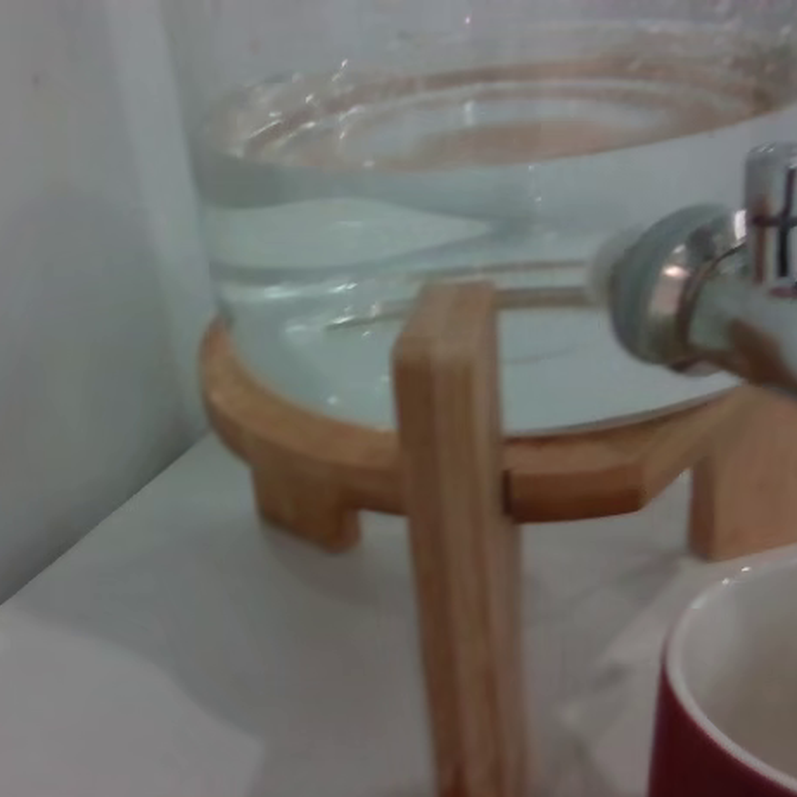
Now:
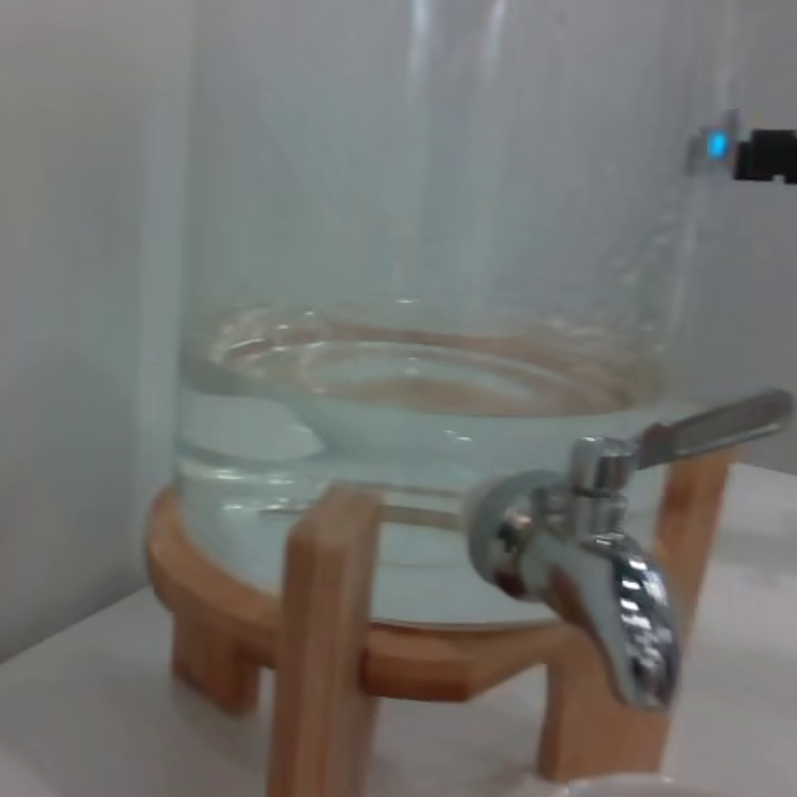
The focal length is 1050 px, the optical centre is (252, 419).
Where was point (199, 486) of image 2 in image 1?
[251, 313]
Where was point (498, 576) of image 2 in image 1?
[660, 351]
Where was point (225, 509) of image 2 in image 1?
[286, 333]
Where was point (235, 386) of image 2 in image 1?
[274, 182]
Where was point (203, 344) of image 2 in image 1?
[216, 139]
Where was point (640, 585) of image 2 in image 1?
out of view
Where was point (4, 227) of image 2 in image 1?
out of view
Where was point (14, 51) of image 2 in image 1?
out of view
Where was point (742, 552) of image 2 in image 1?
out of view
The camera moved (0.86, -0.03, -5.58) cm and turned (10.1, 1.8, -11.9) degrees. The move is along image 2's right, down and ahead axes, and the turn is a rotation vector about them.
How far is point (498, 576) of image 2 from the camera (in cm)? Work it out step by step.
Match in image 1: (660, 351)
Lens distortion: small
Corrected for the turn = (660, 351) rotated by (-10.1, -1.8, 11.9) degrees = (613, 618)
Disparity in x = 613 - 498 = 115 px
Pixels from centre = 613 - 252 = 361 px
Depth = (focal length * move right - pixels from centre * move ahead) / disparity = (1050 * 0.86 - 361 * (-5.58)) / 115 = (903 - (-2014.38)) / 115 = 2917.38 / 115 = 25.4 cm
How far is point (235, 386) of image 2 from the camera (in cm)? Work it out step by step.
Match in image 1: (274, 182)
Lens distortion: small
Corrected for the turn = (274, 182) rotated by (-10.1, -1.8, 11.9) degrees = (269, 376)
Disparity in x = 269 - 235 = 34 px
Pixels from centre = 269 - 252 = 17 px
Depth = (focal length * move right - pixels from centre * move ahead) / disparity = (1050 * 0.86 - 17 * (-5.58)) / 34 = (903 - (-94.86)) / 34 = 997.86 / 34 = 29.3 cm
